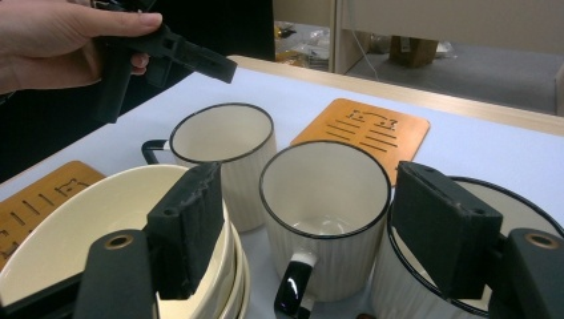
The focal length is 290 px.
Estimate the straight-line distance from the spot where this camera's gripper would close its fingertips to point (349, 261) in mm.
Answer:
90

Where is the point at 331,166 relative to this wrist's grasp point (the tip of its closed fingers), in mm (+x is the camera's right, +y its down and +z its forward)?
(31, -1, 120)

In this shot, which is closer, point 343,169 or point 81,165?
point 343,169

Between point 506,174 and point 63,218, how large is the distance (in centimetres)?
39.6

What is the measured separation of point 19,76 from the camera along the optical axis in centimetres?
24.0

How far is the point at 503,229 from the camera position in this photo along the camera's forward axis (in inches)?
7.09

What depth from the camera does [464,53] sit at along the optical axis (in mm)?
2033

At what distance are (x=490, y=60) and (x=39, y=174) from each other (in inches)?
95.77

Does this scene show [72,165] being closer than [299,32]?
Yes

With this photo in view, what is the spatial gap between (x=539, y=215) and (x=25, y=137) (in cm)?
89.1

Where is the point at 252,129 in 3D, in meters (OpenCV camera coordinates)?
(-0.029, -0.030, 0.283)

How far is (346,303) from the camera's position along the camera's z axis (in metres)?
0.222

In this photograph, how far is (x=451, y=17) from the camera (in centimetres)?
137.5

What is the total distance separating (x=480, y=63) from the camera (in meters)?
1.919

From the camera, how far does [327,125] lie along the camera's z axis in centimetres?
39.3

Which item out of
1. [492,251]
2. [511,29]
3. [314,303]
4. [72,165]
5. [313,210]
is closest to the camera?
[492,251]

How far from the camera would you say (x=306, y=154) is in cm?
22.8

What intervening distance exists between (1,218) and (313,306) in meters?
0.342

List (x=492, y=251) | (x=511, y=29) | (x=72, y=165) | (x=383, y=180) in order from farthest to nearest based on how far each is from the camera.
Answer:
(x=511, y=29) > (x=72, y=165) > (x=383, y=180) > (x=492, y=251)

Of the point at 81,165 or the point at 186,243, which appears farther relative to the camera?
the point at 81,165

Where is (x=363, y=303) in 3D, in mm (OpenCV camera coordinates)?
(63, 111, 221)

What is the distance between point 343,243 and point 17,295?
175 millimetres

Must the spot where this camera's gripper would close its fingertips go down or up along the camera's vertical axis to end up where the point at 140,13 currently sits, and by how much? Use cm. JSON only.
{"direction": "up", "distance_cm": 13.1}

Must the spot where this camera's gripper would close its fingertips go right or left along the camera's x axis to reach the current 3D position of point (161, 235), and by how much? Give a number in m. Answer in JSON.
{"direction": "left", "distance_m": 0.036}

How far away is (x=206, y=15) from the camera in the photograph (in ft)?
4.169

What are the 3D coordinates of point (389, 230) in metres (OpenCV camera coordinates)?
(0.059, 0.039, 0.158)

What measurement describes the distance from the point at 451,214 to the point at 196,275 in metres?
0.065
